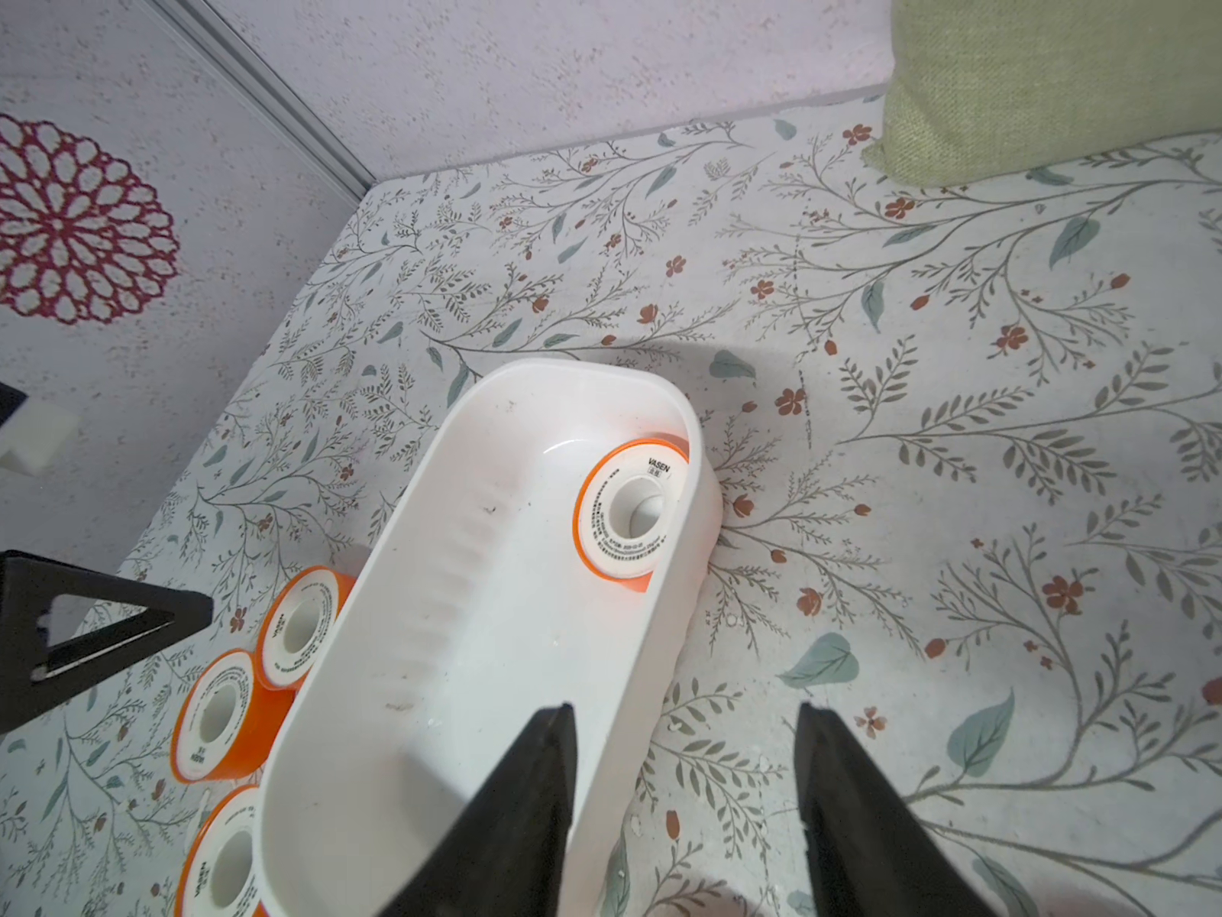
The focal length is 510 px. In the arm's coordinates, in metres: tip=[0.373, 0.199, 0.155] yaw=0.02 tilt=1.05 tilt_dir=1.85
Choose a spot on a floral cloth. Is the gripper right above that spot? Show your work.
Floral cloth: at (1058, 403)
Where the gripper would land: (826, 761)
Error right in the picture ≈ 0.121 m
Error up in the picture ≈ 0.132 m
Picture right, in the arm's axes = (cos(yaw), sin(yaw)) = (cos(0.02), sin(0.02)) = (1.000, 0.020)
Picture up, in the arm's axes = (-sin(yaw), cos(yaw)) = (-0.020, 1.000)
Move = error right × picture right + error up × picture up = 0.121 × (1.000, 0.020) + 0.132 × (-0.020, 1.000) = (0.118, 0.134) m
Target = tip + move = (0.373, 0.199) + (0.118, 0.134) = (0.491, 0.333) m
Length of the move = √(0.118² + 0.134²) = 0.179 m
Lined up (within 0.02 m)? 0.179 ≥ 0.02, so no
